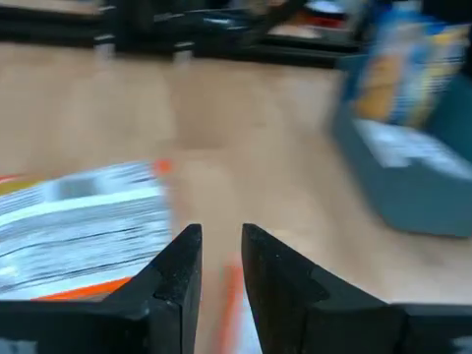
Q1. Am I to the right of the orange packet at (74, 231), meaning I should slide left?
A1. Yes.

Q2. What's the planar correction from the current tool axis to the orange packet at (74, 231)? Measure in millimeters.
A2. 84 millimeters to the left, then 43 millimeters down.

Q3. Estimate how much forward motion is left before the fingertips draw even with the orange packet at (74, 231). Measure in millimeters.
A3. Approx. 80 millimeters.

